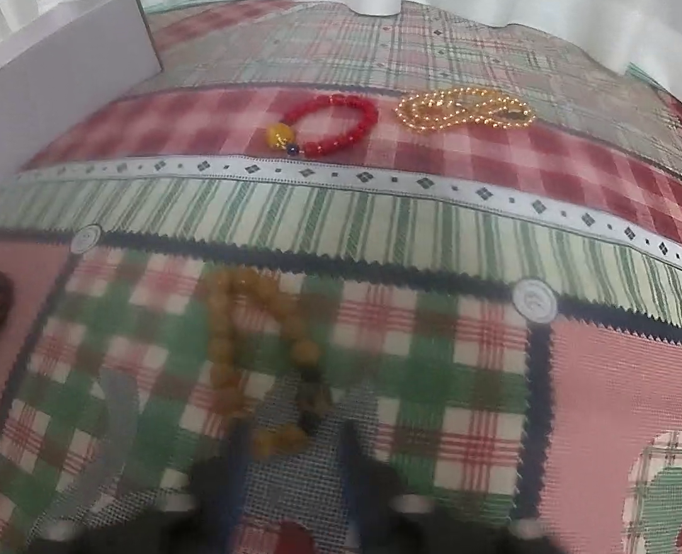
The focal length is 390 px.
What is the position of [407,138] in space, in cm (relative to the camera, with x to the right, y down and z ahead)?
(4.3, -8.6, 22.8)

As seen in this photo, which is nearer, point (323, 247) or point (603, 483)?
point (603, 483)

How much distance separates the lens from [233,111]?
25.5cm

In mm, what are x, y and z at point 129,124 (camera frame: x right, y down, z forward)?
(-165, -129, 262)

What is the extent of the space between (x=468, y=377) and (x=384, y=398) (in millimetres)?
35

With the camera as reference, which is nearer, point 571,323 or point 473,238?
point 571,323

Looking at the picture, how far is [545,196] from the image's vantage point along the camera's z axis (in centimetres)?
20.0

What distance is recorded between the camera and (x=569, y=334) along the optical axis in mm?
152

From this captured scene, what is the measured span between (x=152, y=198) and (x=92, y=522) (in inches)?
7.02

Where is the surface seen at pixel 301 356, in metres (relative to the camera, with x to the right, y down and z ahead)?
(-0.015, 0.031, 0.151)

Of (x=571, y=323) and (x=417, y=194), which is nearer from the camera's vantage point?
(x=571, y=323)

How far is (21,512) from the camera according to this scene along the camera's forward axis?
10.3 cm

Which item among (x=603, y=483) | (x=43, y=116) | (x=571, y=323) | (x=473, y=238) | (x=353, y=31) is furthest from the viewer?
(x=353, y=31)

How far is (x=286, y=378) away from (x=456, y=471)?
7.4cm

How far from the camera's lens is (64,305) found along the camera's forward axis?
168 mm

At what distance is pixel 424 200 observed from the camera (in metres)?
0.197

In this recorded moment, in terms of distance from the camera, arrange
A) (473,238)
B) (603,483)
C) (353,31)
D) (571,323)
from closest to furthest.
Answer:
1. (603,483)
2. (571,323)
3. (473,238)
4. (353,31)

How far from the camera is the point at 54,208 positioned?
21.4 cm

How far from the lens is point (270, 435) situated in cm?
13.3

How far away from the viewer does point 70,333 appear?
0.158m

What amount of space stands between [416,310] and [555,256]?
0.084 m

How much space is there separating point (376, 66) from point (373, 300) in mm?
225

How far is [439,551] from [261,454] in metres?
0.086
